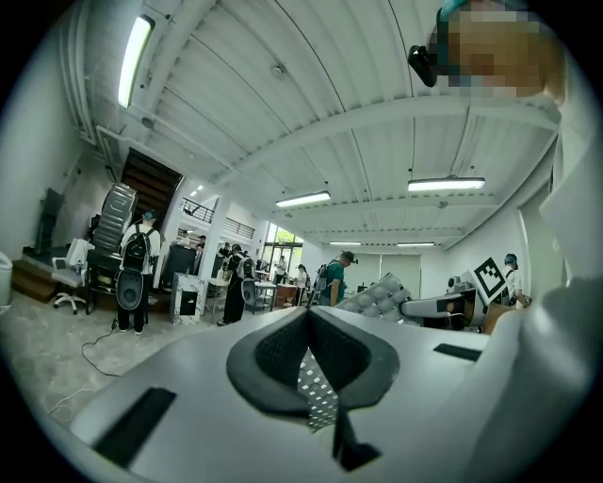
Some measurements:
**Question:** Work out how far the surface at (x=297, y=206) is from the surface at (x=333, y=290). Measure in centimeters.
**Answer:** 240

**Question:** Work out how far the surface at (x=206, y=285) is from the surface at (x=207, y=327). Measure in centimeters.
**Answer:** 87

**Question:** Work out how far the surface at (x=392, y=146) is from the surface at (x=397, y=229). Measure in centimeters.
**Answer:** 329

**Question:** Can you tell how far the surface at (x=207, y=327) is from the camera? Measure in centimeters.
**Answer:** 192

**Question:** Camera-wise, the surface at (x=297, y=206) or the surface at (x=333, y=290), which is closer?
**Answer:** surface at (x=333, y=290)

